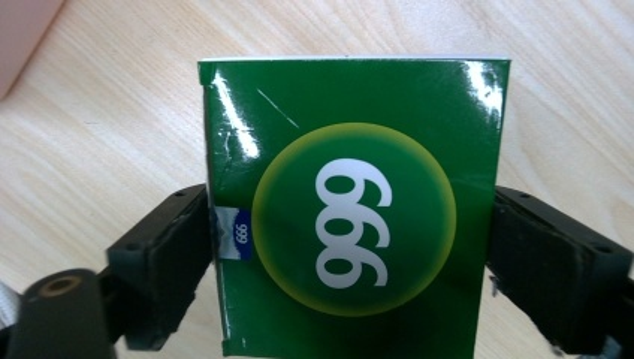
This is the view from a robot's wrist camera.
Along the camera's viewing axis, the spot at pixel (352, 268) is 75 mm out.
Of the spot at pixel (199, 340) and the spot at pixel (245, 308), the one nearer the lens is the spot at pixel (245, 308).
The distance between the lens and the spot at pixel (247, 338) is 81 mm.
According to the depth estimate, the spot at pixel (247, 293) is 78 mm from the camera.
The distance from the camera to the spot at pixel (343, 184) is 71 mm.
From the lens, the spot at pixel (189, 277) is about 77 mm away.
